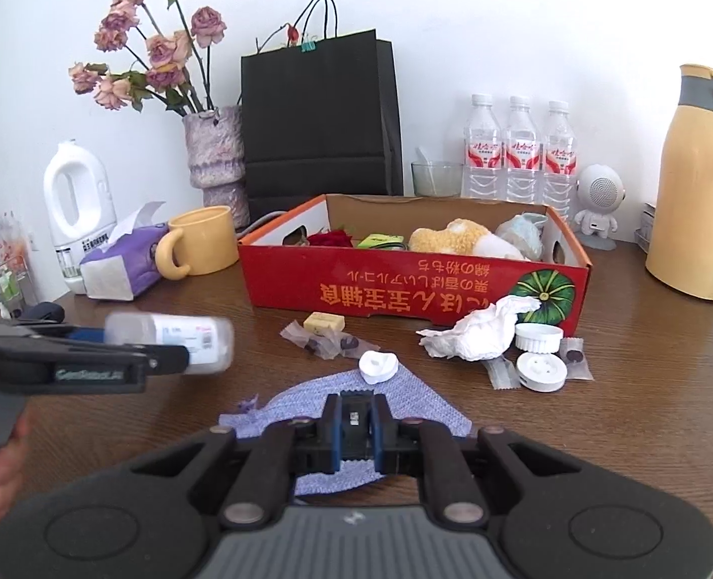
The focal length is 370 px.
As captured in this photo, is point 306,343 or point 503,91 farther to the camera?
point 503,91

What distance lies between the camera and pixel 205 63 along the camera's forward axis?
0.62 m

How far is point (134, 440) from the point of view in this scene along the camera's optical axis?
0.713 ft

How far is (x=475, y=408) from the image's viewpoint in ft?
0.77

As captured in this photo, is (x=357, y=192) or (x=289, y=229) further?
(x=357, y=192)

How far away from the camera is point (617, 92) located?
44.9 cm

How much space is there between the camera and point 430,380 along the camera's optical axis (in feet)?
0.87

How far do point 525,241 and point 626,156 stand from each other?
0.34 metres

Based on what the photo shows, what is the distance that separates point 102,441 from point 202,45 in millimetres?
588

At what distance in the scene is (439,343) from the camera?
0.919 ft

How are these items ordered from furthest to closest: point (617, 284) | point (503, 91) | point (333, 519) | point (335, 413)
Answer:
point (503, 91), point (617, 284), point (335, 413), point (333, 519)

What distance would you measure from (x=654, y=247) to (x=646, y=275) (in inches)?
1.69

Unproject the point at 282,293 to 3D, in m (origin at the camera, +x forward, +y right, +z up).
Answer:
(0.370, -0.074, -0.004)

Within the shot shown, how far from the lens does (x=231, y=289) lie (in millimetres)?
436

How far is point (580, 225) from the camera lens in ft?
1.77

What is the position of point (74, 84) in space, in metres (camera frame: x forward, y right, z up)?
(0.507, -0.566, 0.432)

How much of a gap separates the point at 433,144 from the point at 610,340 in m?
0.45
